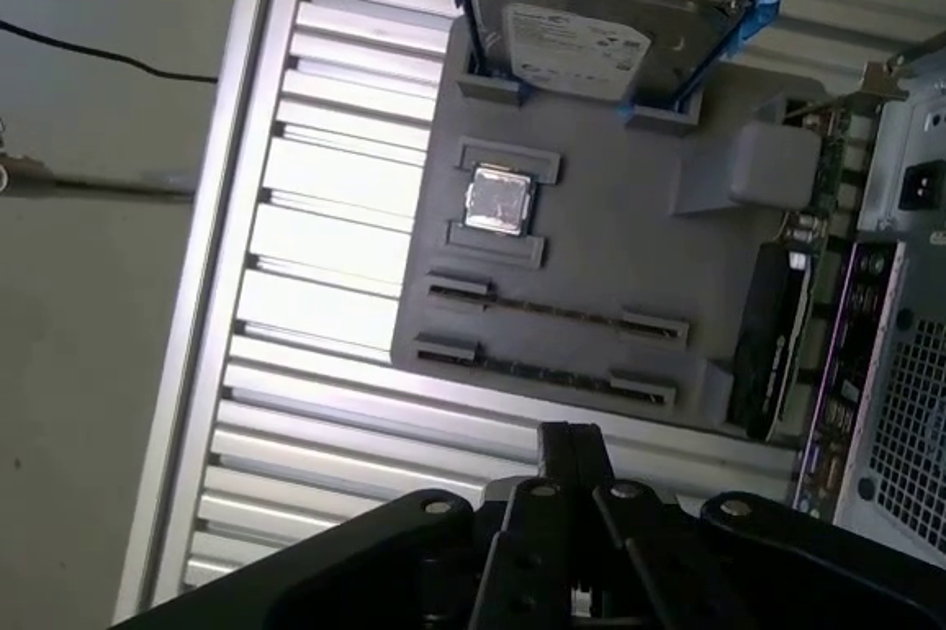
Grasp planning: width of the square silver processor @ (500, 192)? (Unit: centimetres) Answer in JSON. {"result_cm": 3.5}
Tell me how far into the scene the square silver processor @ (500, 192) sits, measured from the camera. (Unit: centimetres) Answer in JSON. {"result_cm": 35.5}
